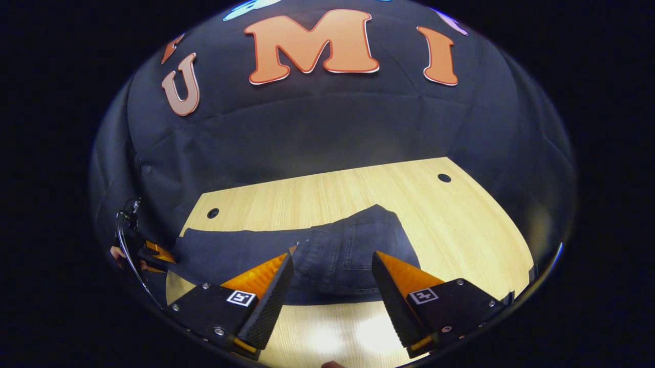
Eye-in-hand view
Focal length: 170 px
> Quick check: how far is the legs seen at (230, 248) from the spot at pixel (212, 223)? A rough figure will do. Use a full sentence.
The vector from the legs seen at (230, 248) to the spot at pixel (212, 223) has a length of 18 centimeters.
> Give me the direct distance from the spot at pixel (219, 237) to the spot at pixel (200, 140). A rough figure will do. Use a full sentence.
A string stretched from the spot at pixel (219, 237) to the spot at pixel (200, 140) would measure 40 centimeters.
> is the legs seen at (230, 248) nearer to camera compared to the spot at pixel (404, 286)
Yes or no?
no
